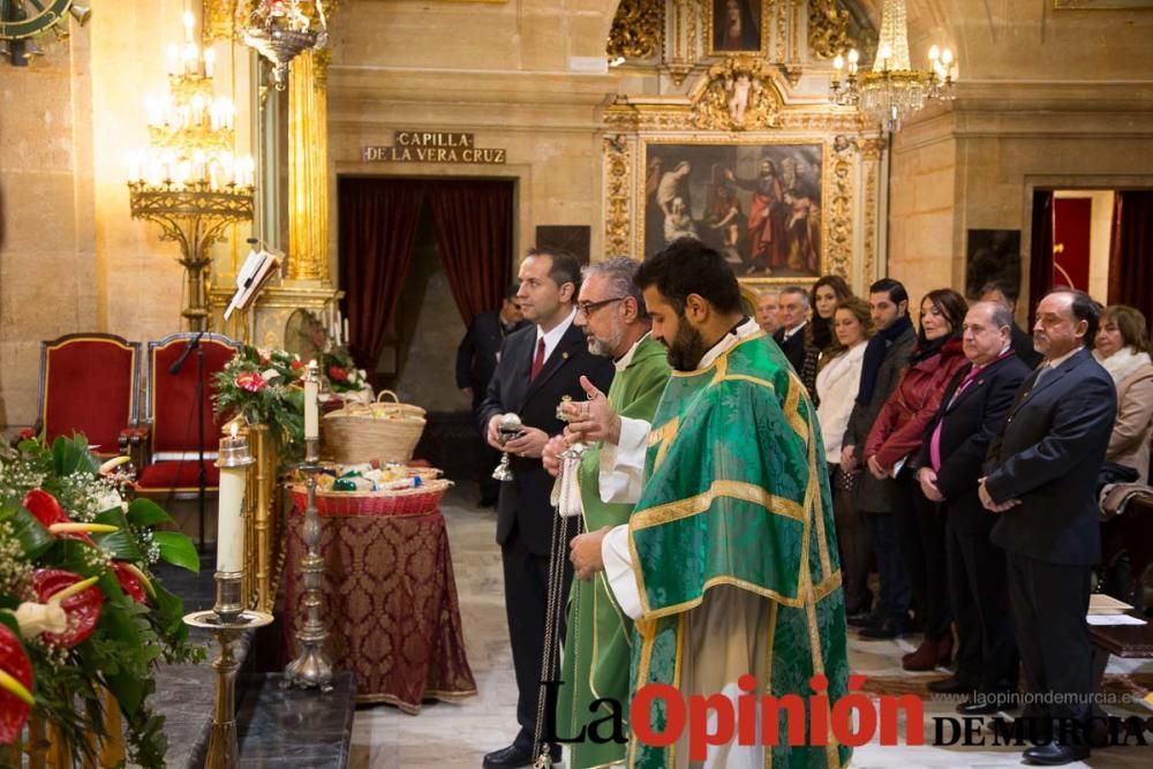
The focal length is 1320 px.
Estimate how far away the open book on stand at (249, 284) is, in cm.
588.3
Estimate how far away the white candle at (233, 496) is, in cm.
260.0
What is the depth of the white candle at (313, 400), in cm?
463.7
